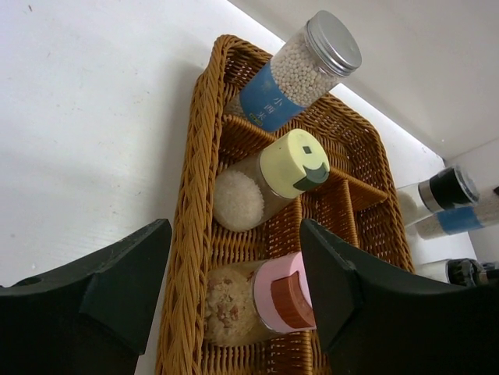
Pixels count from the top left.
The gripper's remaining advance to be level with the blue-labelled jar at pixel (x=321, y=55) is 15.8 cm.
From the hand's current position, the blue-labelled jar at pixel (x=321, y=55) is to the right.
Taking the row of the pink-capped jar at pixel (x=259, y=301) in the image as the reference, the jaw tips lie above it.
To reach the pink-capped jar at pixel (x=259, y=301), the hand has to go right.
